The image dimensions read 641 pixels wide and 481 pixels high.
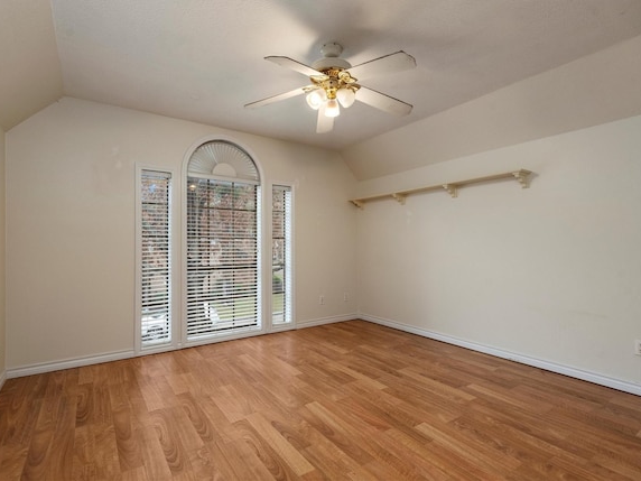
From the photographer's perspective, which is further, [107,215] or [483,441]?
[107,215]

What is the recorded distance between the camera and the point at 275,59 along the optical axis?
1970mm

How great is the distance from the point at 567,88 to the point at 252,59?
2584mm

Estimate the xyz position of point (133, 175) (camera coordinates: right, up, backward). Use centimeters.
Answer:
(-199, 69, -345)

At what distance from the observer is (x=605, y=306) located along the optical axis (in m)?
2.91

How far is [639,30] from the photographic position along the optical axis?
2263 millimetres

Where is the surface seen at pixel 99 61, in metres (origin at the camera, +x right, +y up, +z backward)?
(-1.73, 1.40, -2.52)

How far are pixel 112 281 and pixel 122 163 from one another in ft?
4.07

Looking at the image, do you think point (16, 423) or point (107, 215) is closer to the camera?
point (16, 423)

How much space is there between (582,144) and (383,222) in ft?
8.01

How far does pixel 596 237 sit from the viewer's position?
2.96 metres

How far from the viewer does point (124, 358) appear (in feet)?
11.1

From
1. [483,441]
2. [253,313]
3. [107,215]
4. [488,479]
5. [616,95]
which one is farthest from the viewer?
[253,313]

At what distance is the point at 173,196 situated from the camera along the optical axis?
3.67m

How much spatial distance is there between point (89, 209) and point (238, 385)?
7.44 ft

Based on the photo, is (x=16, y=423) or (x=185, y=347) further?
(x=185, y=347)

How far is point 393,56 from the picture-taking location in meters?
1.98

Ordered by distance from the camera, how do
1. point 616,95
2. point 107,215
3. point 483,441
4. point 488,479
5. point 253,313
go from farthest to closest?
point 253,313 → point 107,215 → point 616,95 → point 483,441 → point 488,479

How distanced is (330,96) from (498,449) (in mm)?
2463

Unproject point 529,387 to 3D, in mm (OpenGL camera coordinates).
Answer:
(1740, -1226, -2838)

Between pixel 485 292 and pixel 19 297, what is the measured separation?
183 inches

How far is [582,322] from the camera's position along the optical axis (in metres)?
3.04

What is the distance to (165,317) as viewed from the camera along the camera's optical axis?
3.65m
